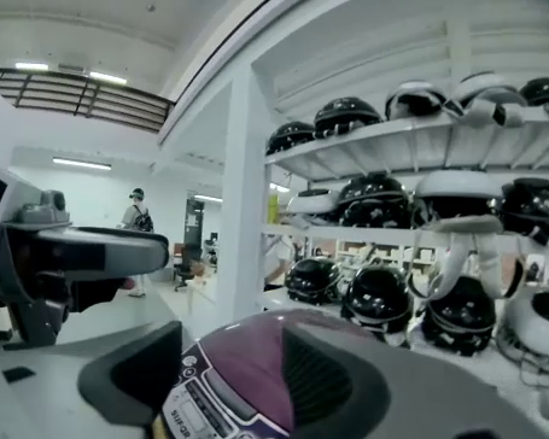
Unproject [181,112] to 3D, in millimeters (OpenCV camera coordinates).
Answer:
(-1142, -1432, 1995)

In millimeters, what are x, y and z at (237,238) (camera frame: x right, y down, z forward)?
(-214, 108, 1030)

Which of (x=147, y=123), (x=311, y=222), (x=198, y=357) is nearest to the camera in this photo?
(x=198, y=357)

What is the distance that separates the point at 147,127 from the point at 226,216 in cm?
299.2

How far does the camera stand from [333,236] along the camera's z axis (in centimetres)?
77.7

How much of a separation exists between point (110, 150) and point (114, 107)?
780 millimetres

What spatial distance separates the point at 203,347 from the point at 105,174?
15.229 ft

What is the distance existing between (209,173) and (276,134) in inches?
116.12

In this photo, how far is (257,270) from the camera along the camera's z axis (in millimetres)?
1090

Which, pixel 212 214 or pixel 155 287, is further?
pixel 212 214

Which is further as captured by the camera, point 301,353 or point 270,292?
point 270,292

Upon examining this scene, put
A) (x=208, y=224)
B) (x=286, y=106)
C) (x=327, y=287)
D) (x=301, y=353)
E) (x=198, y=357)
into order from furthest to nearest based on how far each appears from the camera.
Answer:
(x=208, y=224) > (x=286, y=106) > (x=327, y=287) > (x=198, y=357) > (x=301, y=353)

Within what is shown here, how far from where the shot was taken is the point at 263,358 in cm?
19.5

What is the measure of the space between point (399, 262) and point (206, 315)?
477.5 centimetres

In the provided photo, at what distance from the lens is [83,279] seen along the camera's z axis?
7.4cm

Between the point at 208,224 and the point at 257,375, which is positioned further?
the point at 208,224

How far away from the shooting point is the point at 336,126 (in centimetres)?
76.0

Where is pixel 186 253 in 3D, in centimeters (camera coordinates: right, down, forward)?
(-201.7, 79.6, 381.6)

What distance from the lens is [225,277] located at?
1.065 m

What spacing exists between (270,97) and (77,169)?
4256 mm

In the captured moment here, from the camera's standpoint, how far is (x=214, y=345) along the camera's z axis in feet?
0.701

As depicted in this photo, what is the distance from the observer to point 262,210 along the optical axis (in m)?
1.105

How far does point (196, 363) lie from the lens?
17.8cm
